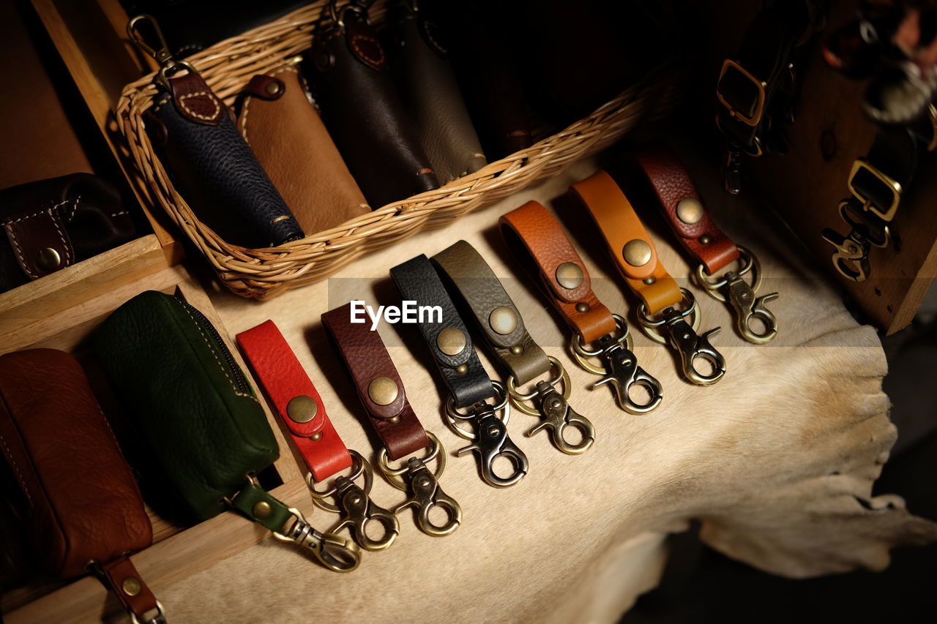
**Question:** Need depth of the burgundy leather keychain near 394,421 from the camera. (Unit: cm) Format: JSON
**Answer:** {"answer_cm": 50.7}

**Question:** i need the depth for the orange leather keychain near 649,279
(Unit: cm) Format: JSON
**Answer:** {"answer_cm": 53.9}

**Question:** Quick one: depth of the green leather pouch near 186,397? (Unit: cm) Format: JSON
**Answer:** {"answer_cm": 46.7}

